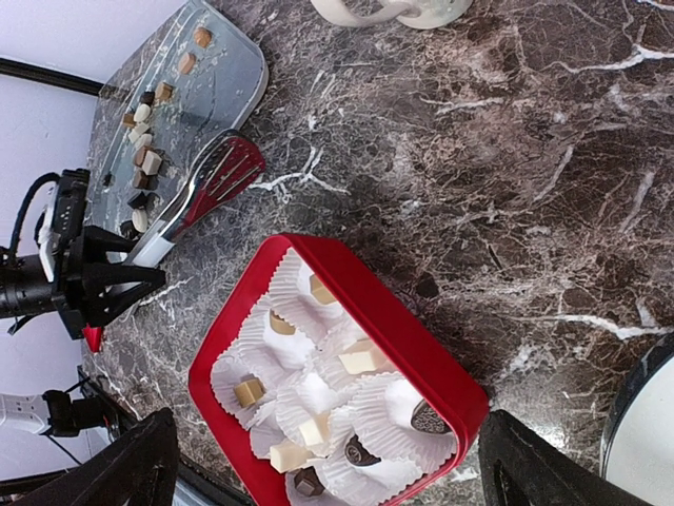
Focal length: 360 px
Of point [116, 431] and point [134, 485], which one is farther from the camera? Reply in plain English.
Looks like point [116, 431].
Where along the depth axis is point [316, 35], counting from the camera, in millimetres? Reply in plain English.
I'd say 300 millimeters.
Quick check: how far is point [102, 60] from point [117, 328], in millimetres? Reply in plain English.
About 622 millimeters apart.
depth check: point [269, 279] beyond point [117, 328]? Write 1 for yes and 0 for no.
0
Estimate the distance from the camera to point [461, 33]. Measure in millimetres. Reply in plain English.
It's 217 millimeters away.
Find the depth of point [102, 60]. Measure in millimetres. Reply in plain English.
Depth: 659 millimeters.
